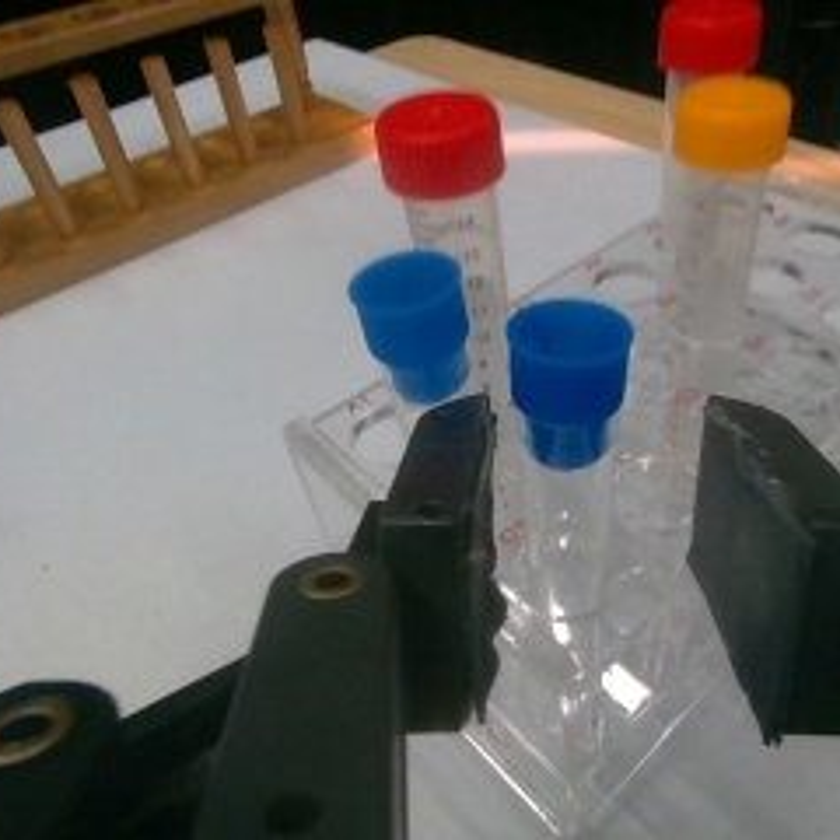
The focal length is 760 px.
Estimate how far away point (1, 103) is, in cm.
29.2
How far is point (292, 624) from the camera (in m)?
0.064
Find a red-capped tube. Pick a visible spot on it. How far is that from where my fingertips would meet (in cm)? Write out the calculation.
Where the fingertips would meet: pixel (580, 463), depth ≈ 11.2 cm
Red-capped tube: pixel (446, 148), depth ≈ 12.0 cm
Forward = object depth - fingertip depth = 12.0 - 11.2 = 0.8 cm
Right of the fingertips ≈ -2.1 cm
Down from the fingertips ≈ -4.9 cm
Total distance = sqrt(forward^2 + right^2 + down^2) = sqrt(0.8^2 + (-2.1)^2 + (-4.9)^2) = 5.4 cm
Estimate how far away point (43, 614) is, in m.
0.210
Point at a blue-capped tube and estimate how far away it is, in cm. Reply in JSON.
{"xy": [568, 397], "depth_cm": 8.2}
